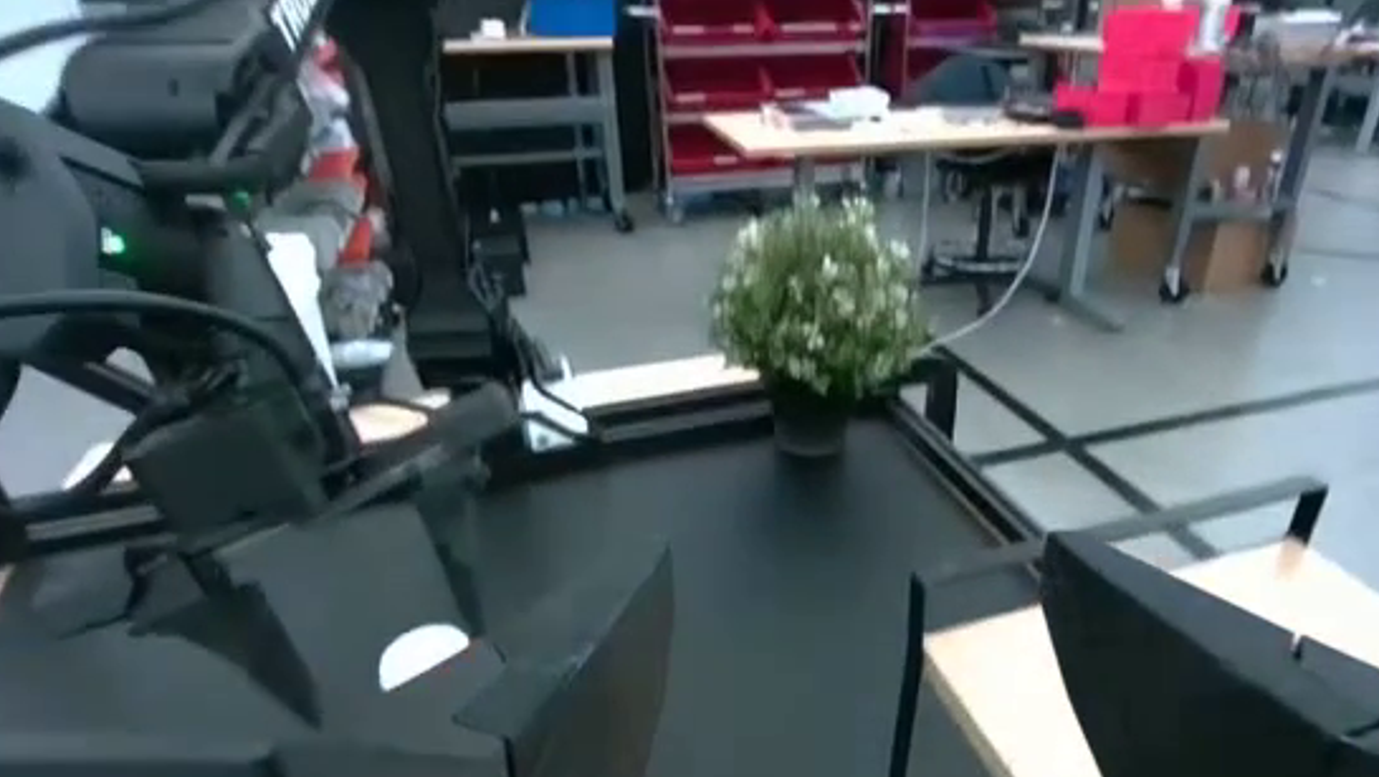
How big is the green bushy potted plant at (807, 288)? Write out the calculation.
Real size: about 16.5 cm
Edges: (764, 216), (871, 394)
Size in the image = sqrt((871 - 764)^2 + (394 - 216)^2) = 208 px
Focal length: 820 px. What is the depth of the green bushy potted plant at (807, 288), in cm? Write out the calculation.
Depth = focal length * real size / size in the image = 820 * 16.5 / 208 = 65.0 cm
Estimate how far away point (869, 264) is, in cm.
62.1
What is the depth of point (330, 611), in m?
0.551
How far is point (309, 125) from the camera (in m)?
0.351
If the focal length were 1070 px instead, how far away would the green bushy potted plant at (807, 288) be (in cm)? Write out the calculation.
Depth = focal length * real size / size in the image = 1070 * 16.5 / 208 = 84.9 cm
